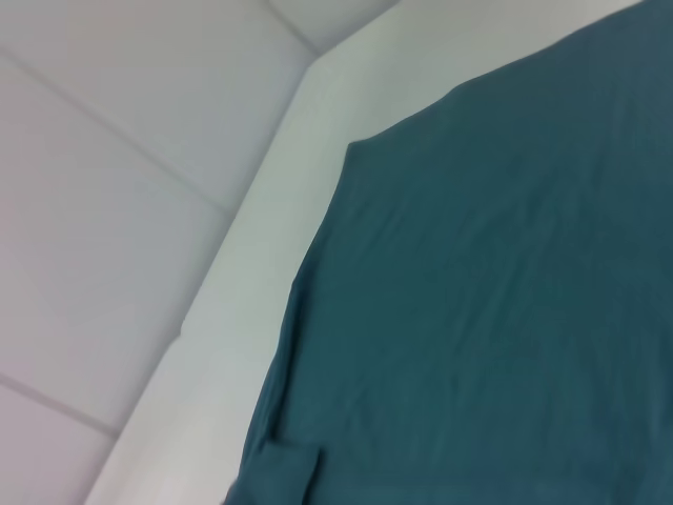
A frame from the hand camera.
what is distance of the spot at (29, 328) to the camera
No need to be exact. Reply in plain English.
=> Maybe 846 millimeters.
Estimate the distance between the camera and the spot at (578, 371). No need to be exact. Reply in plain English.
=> Approximately 399 millimeters.
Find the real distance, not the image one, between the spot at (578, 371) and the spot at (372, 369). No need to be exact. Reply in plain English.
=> ~195 millimeters
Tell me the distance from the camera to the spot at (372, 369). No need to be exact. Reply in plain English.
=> 550 millimeters.
